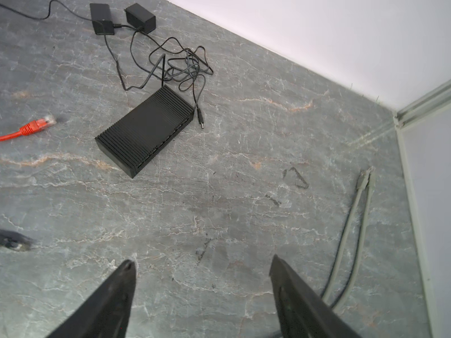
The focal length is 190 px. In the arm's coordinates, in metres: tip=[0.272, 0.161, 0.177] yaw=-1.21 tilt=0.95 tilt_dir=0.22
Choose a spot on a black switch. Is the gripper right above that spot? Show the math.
Black switch: pixel (143, 131)
Where the gripper would land: (176, 267)
Offset right in the image ≈ -0.058 m
Offset up in the image ≈ 0.165 m
Image right, in the arm's axes = (cos(yaw), sin(yaw)) = (cos(-1.21), sin(-1.21)) = (0.353, -0.936)
Image up, in the arm's axes = (-sin(yaw), cos(yaw)) = (0.936, 0.353)
Move = offset right × image right + offset up × image up = -0.058 × (0.353, -0.936) + 0.165 × (0.936, 0.353) = (0.134, 0.113) m
Goal = tip + move = (0.272, 0.161) + (0.134, 0.113) = (0.406, 0.274) m
Distance to move = √(0.134² + 0.113²) = 0.175 m
Lined up (within 0.02 m)? 0.175 ≥ 0.02, so no
